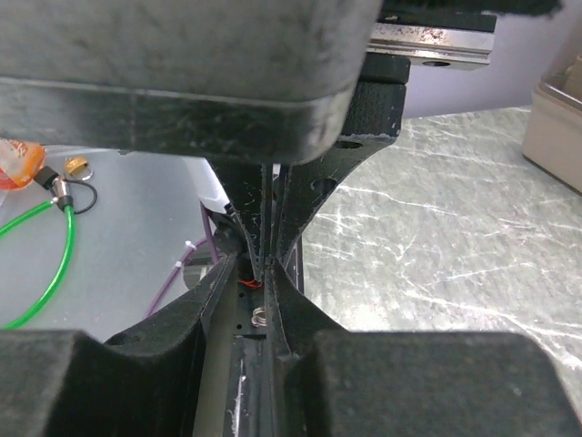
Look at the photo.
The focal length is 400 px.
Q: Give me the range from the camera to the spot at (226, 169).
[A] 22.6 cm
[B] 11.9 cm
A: B
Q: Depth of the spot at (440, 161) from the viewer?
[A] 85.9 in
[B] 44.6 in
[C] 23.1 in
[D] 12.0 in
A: C
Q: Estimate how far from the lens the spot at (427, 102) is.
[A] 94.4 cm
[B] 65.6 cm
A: B
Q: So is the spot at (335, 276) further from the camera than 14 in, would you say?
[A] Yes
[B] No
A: A
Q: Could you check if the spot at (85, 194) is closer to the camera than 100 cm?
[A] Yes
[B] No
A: A
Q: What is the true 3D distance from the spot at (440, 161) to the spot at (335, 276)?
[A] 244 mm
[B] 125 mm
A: A
